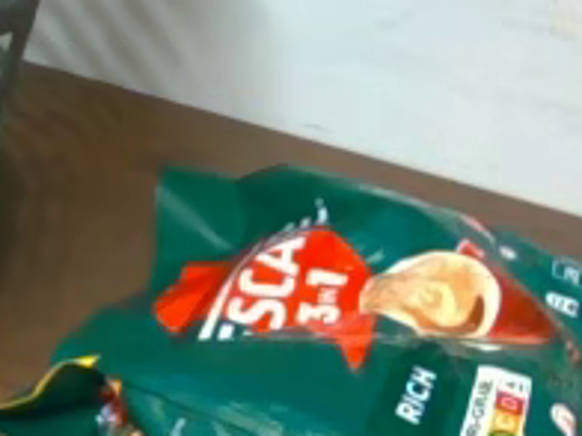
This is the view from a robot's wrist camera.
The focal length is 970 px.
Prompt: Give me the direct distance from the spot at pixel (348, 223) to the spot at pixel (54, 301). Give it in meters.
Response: I get 0.128 meters.

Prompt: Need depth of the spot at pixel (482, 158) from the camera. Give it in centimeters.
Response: Its depth is about 65.7 centimeters.

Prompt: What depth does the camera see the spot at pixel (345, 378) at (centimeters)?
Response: It's roughly 29.4 centimeters from the lens.

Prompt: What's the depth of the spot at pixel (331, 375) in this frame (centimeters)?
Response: The spot at pixel (331, 375) sits about 29.5 centimeters away.

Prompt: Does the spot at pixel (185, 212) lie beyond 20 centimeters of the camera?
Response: Yes

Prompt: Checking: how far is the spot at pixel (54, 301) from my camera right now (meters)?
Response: I'd estimate 0.405 meters.

